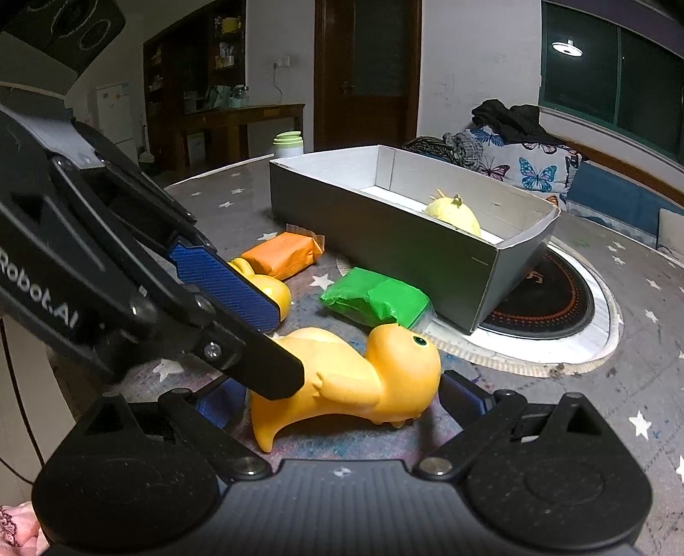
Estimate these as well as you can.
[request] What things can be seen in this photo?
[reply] Yellow toys, orange and green packets, an open box, a cushion, a door, a robot gripper
[request] Estimate depth: pixel (x=144, y=98). Answer in centimeters.
[reply] 284.6
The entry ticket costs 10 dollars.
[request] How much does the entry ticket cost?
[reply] 10 dollars
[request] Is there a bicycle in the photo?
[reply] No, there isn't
[request] Distance, the green-lidded jar at (x=289, y=145) to pixel (x=426, y=70)? Answer in centimeters.
[reply] 156.8
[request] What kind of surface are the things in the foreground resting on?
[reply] A grey table covering with white stars
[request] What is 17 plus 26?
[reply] 43
[request] Compute the depth of the green-lidded jar at (x=289, y=145) in camera coordinates. Answer in centimeters.
[reply] 59.4
